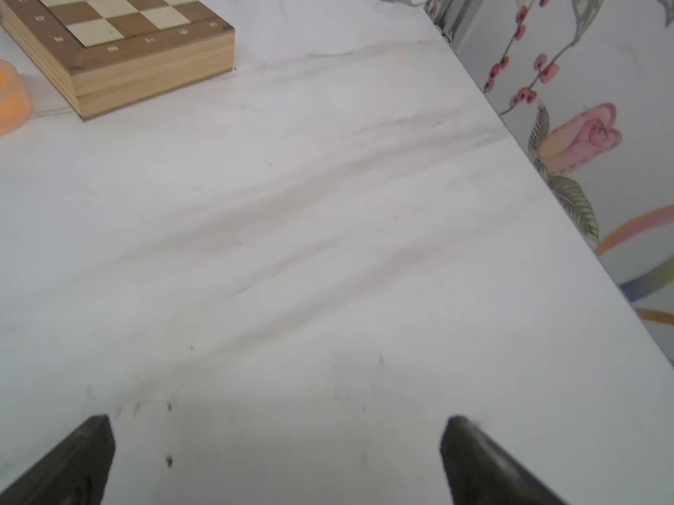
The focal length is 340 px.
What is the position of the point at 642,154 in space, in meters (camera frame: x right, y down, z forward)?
(0.230, -0.071, 0.311)

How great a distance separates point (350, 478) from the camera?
0.453ft

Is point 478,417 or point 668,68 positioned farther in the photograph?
point 668,68

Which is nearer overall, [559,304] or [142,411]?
[142,411]

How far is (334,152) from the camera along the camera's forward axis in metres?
0.25

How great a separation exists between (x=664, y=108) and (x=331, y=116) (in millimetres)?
245

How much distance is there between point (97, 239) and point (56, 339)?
0.05 meters

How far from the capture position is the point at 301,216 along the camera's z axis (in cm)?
20.5

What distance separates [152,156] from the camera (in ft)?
0.63

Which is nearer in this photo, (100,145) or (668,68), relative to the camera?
(100,145)

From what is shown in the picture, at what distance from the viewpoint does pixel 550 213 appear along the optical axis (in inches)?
11.34

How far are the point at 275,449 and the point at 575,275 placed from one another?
221mm

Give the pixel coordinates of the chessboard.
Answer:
(93, 9)

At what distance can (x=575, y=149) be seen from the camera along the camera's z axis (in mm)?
356

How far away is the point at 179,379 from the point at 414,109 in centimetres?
28.7

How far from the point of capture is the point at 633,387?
0.702 feet

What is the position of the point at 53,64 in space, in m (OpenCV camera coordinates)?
(-0.176, -0.110, 0.181)

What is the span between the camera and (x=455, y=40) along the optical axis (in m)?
0.49
